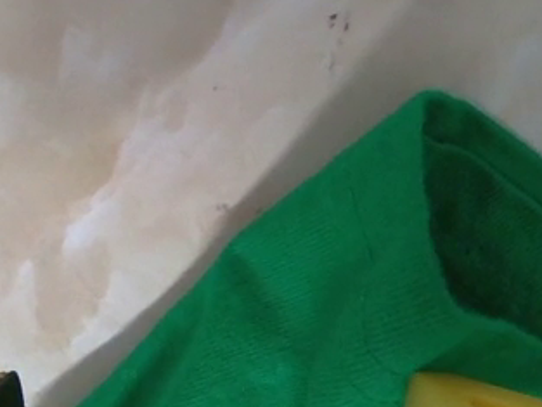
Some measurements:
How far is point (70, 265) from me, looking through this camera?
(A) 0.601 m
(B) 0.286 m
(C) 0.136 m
C
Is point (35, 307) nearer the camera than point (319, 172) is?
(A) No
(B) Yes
A
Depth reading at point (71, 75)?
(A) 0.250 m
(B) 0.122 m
B
